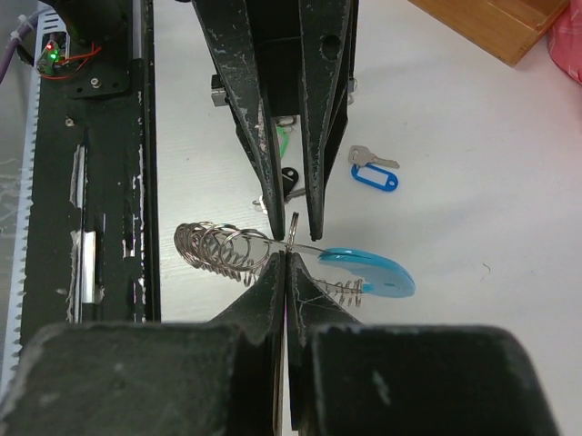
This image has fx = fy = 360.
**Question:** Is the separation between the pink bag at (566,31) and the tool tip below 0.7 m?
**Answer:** Yes

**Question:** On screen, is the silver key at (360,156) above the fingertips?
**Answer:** Yes

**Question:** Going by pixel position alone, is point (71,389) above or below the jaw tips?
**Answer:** Below

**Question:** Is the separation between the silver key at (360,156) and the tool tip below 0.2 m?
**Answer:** No

